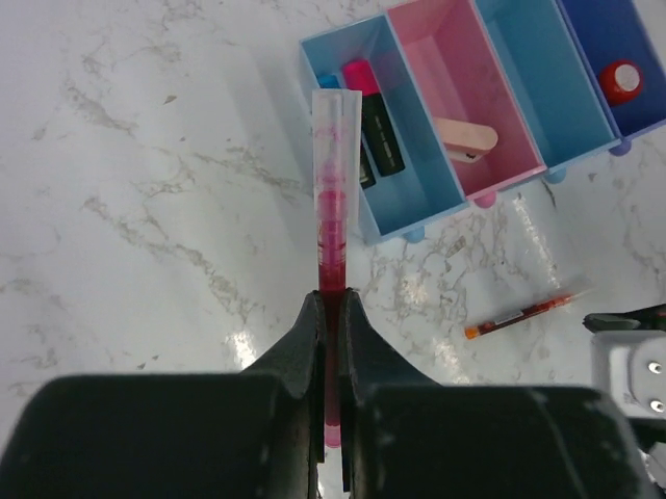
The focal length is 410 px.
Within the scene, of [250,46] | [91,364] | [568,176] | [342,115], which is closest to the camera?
[342,115]

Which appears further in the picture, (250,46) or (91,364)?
(250,46)

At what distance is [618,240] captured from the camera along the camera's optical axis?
1.365 ft

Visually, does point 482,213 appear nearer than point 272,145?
No

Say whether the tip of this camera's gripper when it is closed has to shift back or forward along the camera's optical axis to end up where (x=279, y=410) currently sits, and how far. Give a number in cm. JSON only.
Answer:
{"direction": "back", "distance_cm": 10.7}

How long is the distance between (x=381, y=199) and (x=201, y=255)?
169 millimetres

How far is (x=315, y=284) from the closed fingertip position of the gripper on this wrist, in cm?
22.0

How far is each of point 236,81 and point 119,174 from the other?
0.435ft

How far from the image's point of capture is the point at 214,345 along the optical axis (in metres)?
0.351

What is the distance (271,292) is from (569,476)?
13.41 inches

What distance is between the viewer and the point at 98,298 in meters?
0.340

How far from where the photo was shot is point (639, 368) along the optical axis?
0.205m

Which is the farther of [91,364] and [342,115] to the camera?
[91,364]

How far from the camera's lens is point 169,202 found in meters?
0.354

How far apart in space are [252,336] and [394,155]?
20.4 centimetres

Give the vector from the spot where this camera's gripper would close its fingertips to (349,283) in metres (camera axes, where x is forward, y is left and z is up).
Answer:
(0.223, -0.011, -0.011)

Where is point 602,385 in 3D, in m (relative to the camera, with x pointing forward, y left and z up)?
(0.219, -0.143, -0.073)

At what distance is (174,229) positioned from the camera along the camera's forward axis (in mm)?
353

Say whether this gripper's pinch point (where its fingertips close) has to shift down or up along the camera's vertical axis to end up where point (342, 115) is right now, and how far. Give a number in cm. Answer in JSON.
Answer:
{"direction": "up", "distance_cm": 5.8}

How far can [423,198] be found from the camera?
38.1 centimetres

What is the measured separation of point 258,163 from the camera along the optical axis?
0.368m

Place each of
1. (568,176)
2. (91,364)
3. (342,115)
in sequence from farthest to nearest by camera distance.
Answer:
(568,176) > (91,364) > (342,115)

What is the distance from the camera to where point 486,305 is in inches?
15.34

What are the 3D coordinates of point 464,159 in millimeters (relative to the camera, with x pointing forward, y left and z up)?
(385, -119, 86)

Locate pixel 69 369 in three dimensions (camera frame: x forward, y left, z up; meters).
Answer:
(0.332, 0.222, -0.098)

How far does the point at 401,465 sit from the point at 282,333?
339 mm

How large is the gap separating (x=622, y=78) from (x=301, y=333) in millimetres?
378
